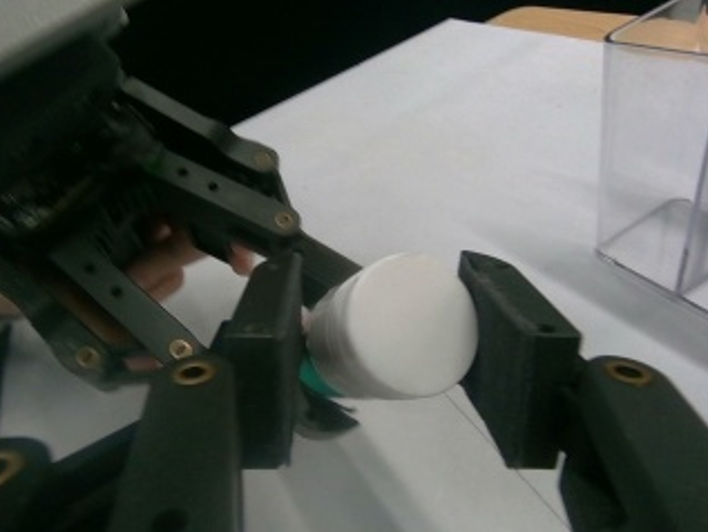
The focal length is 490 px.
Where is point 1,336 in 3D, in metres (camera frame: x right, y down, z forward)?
(-0.243, 0.049, 0.324)

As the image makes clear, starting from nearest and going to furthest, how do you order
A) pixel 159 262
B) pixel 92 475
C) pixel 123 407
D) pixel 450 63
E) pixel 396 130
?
pixel 92 475 < pixel 159 262 < pixel 123 407 < pixel 396 130 < pixel 450 63

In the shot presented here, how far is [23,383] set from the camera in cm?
28.7

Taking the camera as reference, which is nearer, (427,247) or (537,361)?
(537,361)

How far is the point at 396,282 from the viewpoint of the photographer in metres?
0.086

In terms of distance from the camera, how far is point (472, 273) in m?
0.093

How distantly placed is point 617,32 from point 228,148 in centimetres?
14.0

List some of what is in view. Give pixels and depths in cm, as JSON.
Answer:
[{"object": "white cap", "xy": [400, 325], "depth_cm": 8.5}]

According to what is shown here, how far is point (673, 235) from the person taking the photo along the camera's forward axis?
190 mm

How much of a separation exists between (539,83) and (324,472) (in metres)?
0.330

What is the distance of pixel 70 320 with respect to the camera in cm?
12.4

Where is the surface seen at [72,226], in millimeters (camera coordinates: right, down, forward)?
(-81, -11, 137)

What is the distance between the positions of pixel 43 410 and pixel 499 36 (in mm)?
483

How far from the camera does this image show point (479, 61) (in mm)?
442

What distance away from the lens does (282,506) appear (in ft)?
0.614

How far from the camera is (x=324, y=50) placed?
0.891 metres

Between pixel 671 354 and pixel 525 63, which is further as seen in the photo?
pixel 525 63
